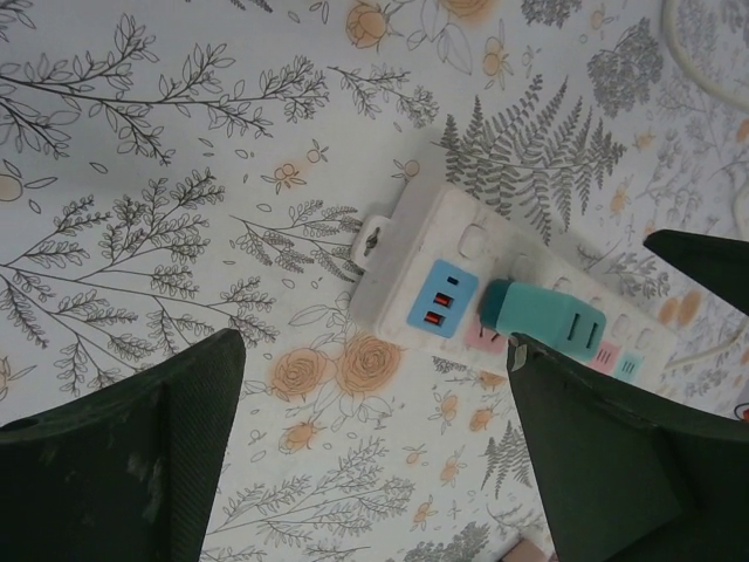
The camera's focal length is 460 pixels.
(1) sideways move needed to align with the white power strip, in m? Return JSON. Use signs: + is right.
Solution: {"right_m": 0.028}
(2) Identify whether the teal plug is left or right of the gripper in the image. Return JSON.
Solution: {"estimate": "right"}
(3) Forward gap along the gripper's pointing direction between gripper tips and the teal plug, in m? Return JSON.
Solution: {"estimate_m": 0.037}
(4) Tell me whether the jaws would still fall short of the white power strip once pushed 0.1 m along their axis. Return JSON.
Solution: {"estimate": false}
